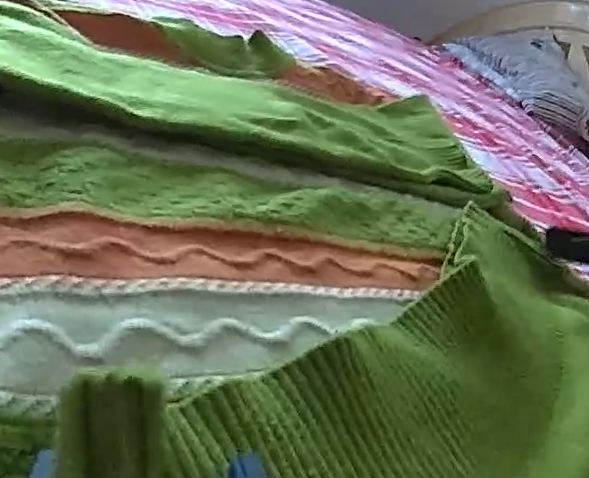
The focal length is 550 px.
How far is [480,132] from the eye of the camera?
73.3 centimetres

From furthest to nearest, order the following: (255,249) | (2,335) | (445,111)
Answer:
(445,111) → (255,249) → (2,335)

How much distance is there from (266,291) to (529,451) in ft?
0.41

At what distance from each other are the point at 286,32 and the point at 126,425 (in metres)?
0.69

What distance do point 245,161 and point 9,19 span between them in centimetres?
16.1

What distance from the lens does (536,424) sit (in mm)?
208

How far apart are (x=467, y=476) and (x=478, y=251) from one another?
163 millimetres

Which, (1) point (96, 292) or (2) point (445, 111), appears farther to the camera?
(2) point (445, 111)

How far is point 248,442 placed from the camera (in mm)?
127

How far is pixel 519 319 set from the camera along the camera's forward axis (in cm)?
25.6

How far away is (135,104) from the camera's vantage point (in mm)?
243

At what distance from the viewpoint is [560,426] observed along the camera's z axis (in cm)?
20.8

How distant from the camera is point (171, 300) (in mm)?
159

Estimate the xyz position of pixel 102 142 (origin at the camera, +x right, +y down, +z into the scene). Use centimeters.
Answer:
(-7.9, -4.2, 21.8)

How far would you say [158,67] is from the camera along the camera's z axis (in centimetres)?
31.4

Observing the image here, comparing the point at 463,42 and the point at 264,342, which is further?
the point at 463,42

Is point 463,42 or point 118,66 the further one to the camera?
point 463,42

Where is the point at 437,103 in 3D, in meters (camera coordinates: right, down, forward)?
(0.211, -0.194, 0.751)

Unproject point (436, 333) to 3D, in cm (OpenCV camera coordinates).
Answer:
(5.9, 3.6, 21.4)

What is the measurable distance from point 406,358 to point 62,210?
127mm

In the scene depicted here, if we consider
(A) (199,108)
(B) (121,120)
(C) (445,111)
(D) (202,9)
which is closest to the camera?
(B) (121,120)

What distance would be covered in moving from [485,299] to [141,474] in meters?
0.20

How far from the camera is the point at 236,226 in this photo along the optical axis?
206 mm
